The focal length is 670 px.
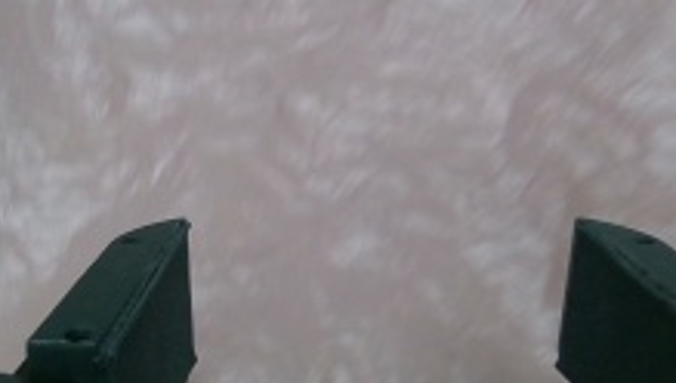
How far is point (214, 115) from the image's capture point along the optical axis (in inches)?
6.68

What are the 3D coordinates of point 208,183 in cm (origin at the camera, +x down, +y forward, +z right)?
(-0.2, 15.8, -3.1)

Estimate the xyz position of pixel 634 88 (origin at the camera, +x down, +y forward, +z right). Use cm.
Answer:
(-2.8, 18.2, 7.9)

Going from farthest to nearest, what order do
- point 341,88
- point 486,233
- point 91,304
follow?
point 341,88
point 486,233
point 91,304

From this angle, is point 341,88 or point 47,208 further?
point 341,88

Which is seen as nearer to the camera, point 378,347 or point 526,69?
point 378,347

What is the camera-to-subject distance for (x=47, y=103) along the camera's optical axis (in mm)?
169

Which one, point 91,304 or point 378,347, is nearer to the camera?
point 91,304

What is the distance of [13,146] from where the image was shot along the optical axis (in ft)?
0.530

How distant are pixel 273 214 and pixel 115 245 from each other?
63 mm

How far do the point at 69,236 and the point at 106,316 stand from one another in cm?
8.3

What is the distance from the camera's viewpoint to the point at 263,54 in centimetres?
18.2

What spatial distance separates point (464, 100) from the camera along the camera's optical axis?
17.7cm

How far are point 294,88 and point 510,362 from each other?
0.285ft

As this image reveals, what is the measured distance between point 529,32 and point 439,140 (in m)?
0.049

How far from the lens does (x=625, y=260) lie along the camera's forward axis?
89 mm

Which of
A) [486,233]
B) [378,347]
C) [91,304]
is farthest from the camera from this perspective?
[486,233]

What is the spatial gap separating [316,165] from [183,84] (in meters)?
0.043

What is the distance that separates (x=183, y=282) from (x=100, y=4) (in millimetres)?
124

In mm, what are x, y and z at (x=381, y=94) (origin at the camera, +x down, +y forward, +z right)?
(-25, 177, 11)

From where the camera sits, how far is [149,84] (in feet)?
0.571

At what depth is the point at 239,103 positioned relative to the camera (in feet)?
0.564

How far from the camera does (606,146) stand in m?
0.170
